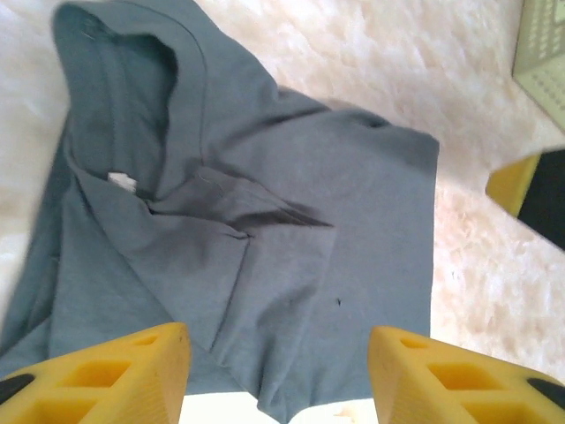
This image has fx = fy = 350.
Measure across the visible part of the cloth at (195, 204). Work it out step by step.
Actual size: about 29.6 cm
Endpoints: (48, 180), (432, 243)
Size in the image = sqrt((432 - 48)^2 + (243 - 180)^2) = 389 px
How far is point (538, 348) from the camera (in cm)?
42.1
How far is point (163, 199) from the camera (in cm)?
20.4
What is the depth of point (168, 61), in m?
0.216
